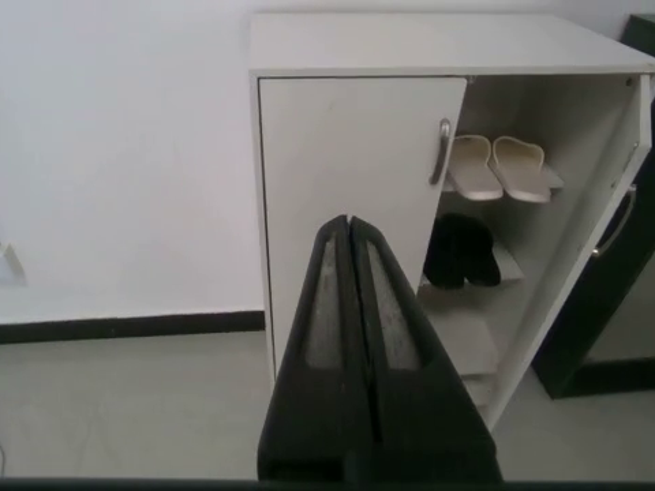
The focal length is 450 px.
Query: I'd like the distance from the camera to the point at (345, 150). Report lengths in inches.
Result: Approximately 21.8in.
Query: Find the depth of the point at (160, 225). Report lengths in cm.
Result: About 92.8cm from the camera.
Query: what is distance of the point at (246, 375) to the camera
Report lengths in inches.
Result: The point at (246, 375) sits about 42.0in away.
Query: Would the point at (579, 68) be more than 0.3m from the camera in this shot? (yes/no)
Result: Yes
